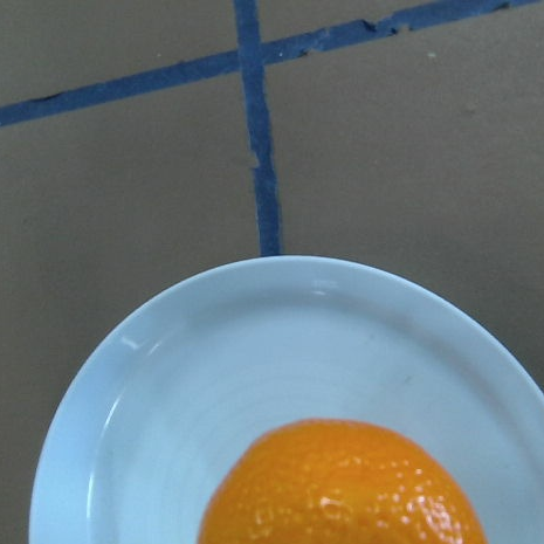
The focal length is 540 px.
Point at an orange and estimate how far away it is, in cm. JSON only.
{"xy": [324, 490], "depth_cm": 15.3}
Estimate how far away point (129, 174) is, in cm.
23.0
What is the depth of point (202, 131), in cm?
22.4
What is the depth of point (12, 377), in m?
0.230
